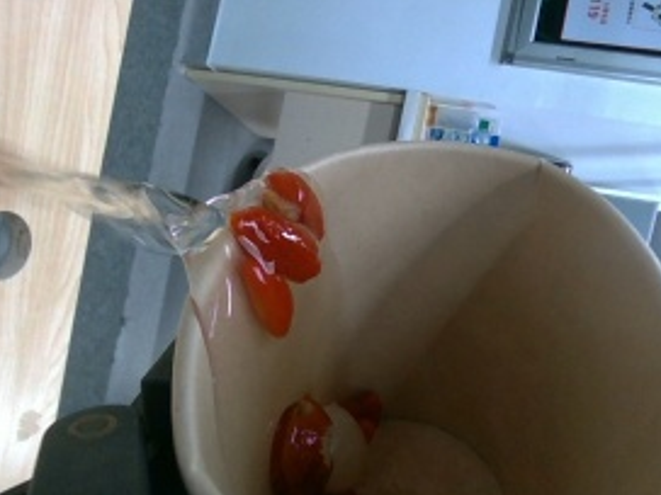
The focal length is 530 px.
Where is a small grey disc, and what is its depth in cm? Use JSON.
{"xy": [3, 241], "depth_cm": 37.2}
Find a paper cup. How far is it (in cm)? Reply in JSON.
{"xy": [535, 326], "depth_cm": 11.1}
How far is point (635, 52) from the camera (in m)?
1.303
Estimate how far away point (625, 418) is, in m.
0.083
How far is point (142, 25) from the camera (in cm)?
134.8
